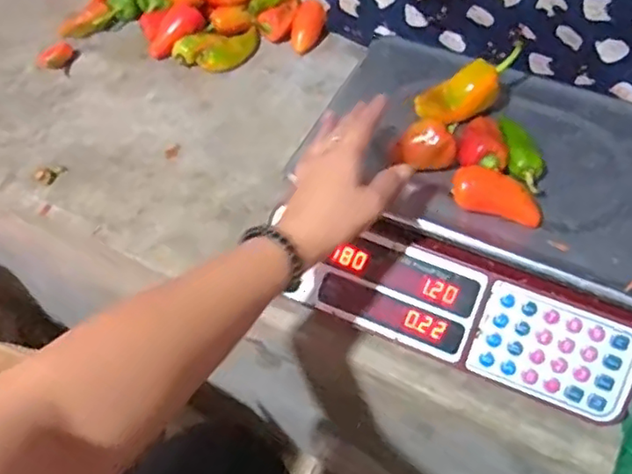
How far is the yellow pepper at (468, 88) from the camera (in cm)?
59.6
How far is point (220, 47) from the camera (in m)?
0.804
